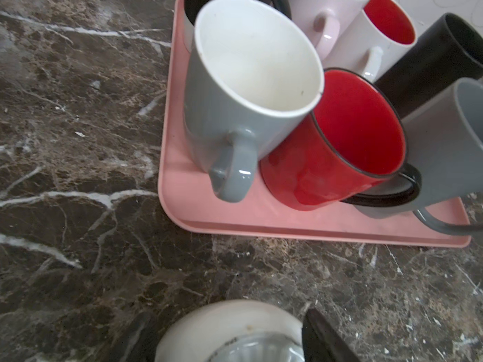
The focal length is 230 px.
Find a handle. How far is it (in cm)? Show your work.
Pixel: (231, 172)
Endpoints: (218, 197), (253, 135)
Size in pixels = √((253 − 218)² + (197 − 135)²) = 71 px
True size ≈ 3.7 cm
Distance from the camera = focal length × true size ÷ size in pixels = 230 × 3.7 ÷ 71 = 12.0 cm
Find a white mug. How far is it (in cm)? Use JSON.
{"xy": [379, 37], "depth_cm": 23.6}
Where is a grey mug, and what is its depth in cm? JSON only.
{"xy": [467, 136], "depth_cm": 15.7}
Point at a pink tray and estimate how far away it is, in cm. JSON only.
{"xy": [259, 215], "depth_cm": 21.3}
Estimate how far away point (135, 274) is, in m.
0.168
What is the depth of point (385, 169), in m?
0.176
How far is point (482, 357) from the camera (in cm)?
24.6
